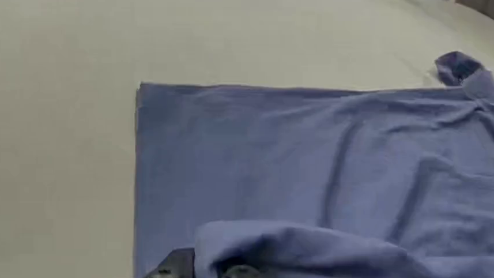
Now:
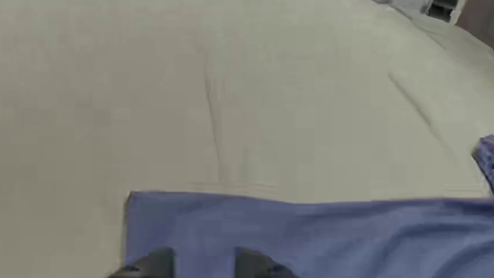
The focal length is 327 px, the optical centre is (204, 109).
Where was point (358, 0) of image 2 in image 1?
out of view
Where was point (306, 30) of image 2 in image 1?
[309, 27]
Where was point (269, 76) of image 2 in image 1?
[280, 82]
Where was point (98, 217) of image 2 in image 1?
[109, 276]
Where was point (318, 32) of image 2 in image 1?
[322, 27]
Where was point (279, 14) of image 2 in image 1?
[278, 12]
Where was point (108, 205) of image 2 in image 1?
[118, 260]
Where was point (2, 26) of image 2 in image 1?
out of view
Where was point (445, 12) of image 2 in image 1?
out of view
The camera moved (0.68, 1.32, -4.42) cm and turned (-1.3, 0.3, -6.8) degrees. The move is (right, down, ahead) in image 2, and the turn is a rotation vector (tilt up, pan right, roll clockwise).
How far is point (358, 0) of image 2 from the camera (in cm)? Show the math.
Match in image 1: out of view, so can't triangulate
Depth ≈ 90.9 cm
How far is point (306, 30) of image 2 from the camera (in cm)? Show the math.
Match in image 1: (309, 27)
Lens distortion: too large to triangulate
Depth ≈ 61.0 cm
